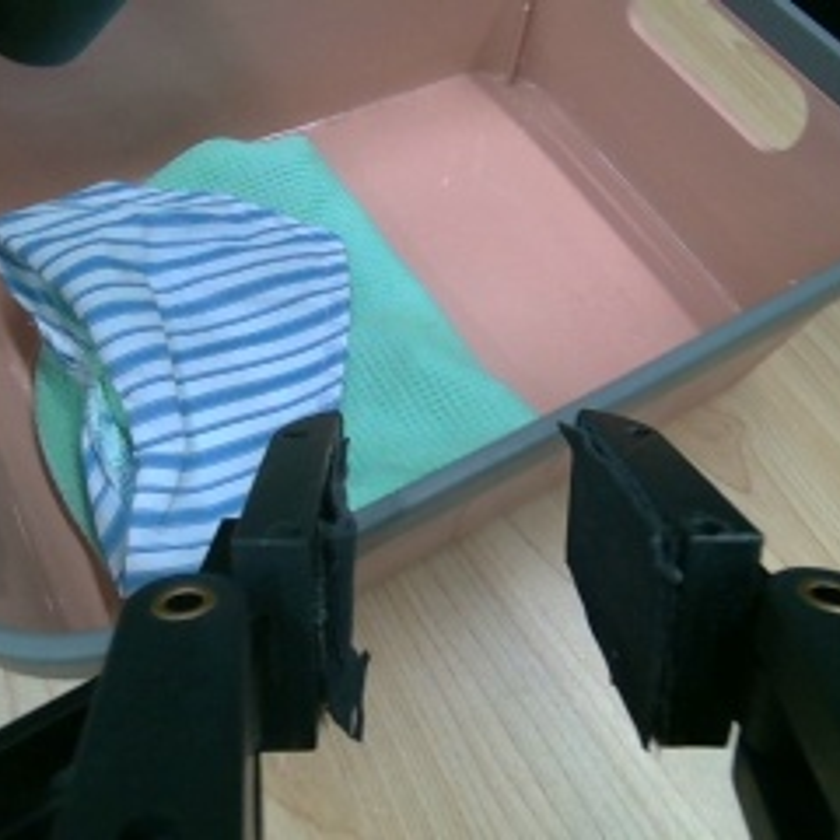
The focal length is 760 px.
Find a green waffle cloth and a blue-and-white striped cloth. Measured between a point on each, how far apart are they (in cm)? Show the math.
Green waffle cloth: at (428, 407), depth: about 22.0 cm
Blue-and-white striped cloth: at (180, 288), depth: about 22.8 cm
Offset across the image: about 8.2 cm
Depth offset = 22.8 - 22.0 = 0.8 cm
Straight-line distance = sqrt(offset across the image^2 + depth offset^2) = sqrt(8.2^2 + 0.8^2) = 8.2 cm
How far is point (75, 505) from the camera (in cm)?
21.4
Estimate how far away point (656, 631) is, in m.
0.076
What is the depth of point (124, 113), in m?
0.257
